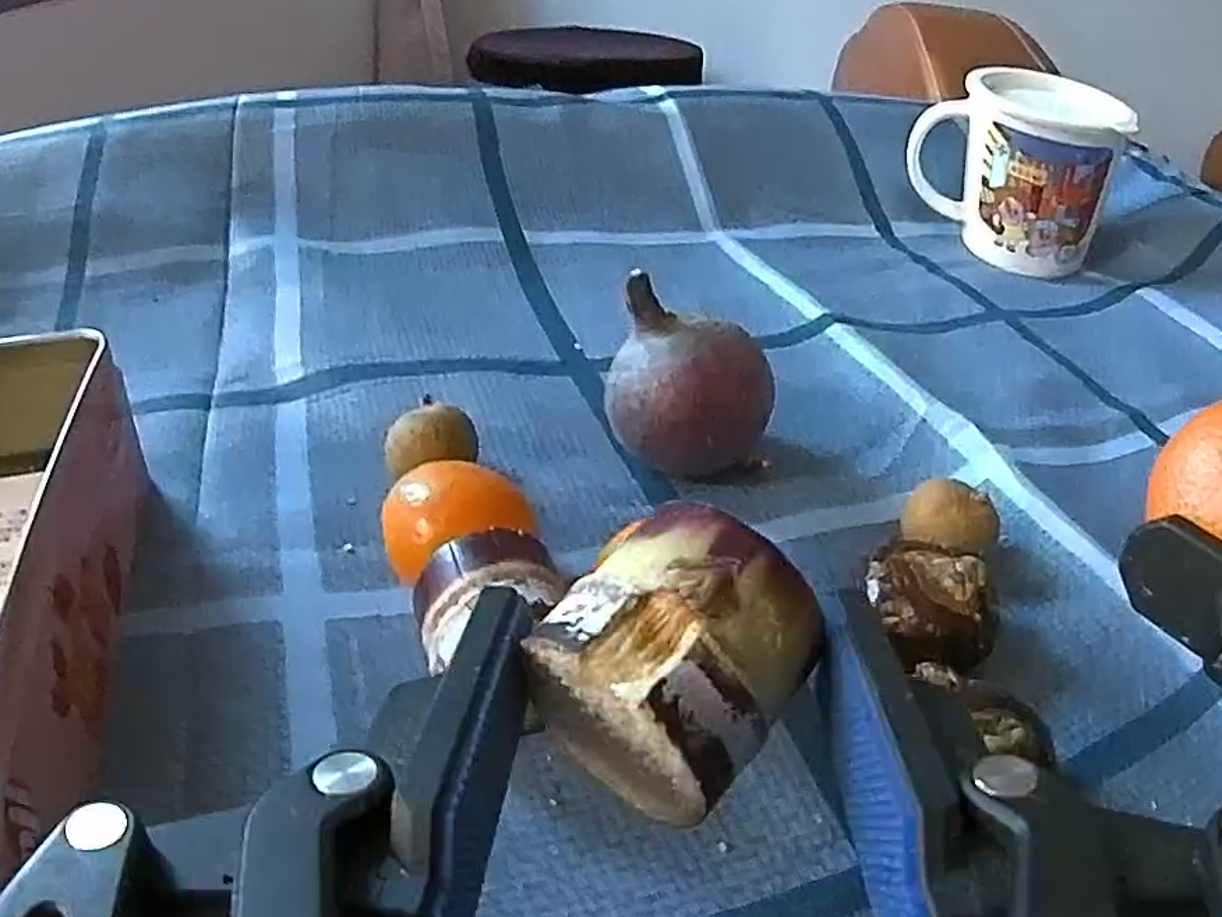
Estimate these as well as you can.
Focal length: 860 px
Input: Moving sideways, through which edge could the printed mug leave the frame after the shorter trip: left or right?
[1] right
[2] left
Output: 1
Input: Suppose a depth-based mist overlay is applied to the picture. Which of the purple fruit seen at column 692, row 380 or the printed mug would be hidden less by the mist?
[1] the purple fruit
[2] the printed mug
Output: 1
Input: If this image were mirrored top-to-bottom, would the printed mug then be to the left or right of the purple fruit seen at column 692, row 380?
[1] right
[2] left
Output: 1
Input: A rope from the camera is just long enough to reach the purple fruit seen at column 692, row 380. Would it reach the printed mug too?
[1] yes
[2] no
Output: 2
